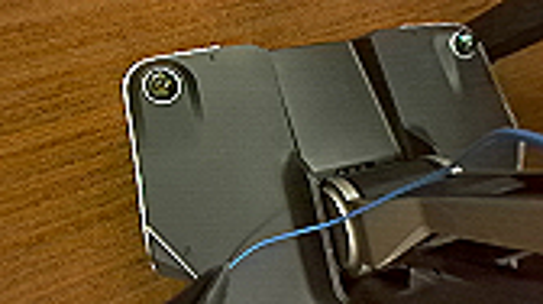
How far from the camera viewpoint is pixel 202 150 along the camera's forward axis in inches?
16.60

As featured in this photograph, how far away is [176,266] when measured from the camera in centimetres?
38.3

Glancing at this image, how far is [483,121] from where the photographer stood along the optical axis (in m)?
0.536

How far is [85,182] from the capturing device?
655 mm

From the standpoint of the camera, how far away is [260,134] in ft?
1.445

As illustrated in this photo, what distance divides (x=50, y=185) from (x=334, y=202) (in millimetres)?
633

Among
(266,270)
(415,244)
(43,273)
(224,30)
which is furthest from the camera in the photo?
(224,30)

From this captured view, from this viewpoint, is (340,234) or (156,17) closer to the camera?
(340,234)

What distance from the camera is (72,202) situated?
2.137ft

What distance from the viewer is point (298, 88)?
508mm

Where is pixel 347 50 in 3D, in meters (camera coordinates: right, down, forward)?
(0.145, -0.194, 0.555)

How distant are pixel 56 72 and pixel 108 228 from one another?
14.88 inches

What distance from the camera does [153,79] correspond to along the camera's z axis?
419 mm

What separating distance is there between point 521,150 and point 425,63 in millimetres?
233

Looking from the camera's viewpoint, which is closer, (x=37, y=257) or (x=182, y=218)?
(x=182, y=218)

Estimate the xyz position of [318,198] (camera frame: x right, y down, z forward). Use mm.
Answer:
(61, 60, 377)

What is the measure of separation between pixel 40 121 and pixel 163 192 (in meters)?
0.470
